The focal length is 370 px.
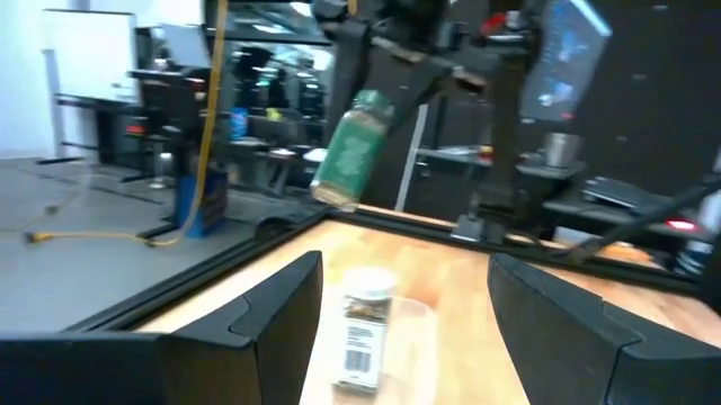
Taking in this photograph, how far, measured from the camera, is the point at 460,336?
17.48 inches

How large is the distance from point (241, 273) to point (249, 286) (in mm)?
41

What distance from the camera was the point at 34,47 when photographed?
3.893 m

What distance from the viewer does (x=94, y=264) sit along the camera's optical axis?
236.9 cm

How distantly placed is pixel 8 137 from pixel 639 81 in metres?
5.670

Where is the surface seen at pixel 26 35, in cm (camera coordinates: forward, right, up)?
(381.8, -355.6, 180.4)

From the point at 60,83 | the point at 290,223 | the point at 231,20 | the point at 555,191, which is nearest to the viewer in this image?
the point at 290,223

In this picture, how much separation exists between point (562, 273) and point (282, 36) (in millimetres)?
3586

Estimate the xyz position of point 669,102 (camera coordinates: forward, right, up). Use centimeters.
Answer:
(199.6, 169.1, 57.3)

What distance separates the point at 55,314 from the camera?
6.092ft

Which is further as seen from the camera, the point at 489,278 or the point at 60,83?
the point at 60,83

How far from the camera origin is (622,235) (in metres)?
0.685

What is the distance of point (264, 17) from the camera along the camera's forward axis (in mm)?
3531

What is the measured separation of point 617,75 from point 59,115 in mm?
5371

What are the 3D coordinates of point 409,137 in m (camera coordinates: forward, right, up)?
(1.209, 0.151, 0.227)

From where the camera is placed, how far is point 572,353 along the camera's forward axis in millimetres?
68

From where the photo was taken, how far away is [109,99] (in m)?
3.837

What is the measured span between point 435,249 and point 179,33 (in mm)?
3141

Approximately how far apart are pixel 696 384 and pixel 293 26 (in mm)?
3973

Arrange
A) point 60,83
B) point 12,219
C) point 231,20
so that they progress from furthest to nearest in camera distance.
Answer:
point 60,83 → point 231,20 → point 12,219

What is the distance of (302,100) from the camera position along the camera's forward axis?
367.8 cm

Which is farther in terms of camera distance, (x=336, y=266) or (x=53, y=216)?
(x=53, y=216)
